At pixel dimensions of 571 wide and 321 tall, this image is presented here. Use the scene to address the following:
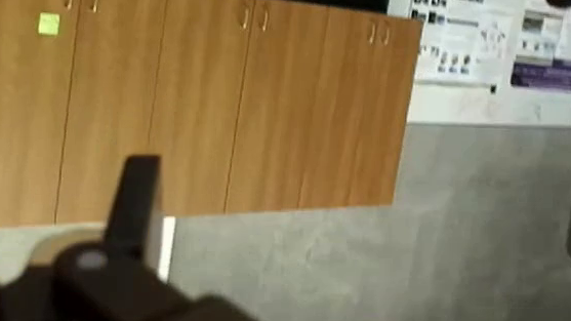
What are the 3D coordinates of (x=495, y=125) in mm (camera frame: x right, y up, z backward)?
(1262, 217, -4641)

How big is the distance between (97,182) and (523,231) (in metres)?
2.93

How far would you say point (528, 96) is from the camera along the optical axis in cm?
472.3

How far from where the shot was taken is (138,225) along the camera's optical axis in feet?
0.41

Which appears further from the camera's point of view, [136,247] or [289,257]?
[289,257]

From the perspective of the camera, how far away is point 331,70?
12.046ft

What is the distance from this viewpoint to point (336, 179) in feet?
12.60

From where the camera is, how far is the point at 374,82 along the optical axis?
3.83 metres

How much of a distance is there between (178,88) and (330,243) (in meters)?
1.40

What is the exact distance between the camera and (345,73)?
12.207 ft

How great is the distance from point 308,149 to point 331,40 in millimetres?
543

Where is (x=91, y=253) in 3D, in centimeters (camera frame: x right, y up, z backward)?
(-2.9, -1.4, -11.3)

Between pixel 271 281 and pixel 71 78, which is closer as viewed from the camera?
pixel 71 78

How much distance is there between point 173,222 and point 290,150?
2.217 feet

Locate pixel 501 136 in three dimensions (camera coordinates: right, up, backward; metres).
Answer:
(1.308, 0.150, -4.684)

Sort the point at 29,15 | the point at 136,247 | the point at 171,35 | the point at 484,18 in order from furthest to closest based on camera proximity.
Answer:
the point at 484,18 → the point at 171,35 → the point at 29,15 → the point at 136,247

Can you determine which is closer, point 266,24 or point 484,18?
point 266,24

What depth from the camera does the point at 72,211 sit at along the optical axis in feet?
10.43

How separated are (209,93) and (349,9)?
2.721ft

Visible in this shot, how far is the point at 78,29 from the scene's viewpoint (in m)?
3.00

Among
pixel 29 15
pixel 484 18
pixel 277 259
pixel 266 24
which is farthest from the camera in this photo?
pixel 484 18

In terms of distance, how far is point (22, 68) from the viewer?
2.92 metres

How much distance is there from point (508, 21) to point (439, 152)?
2.911ft
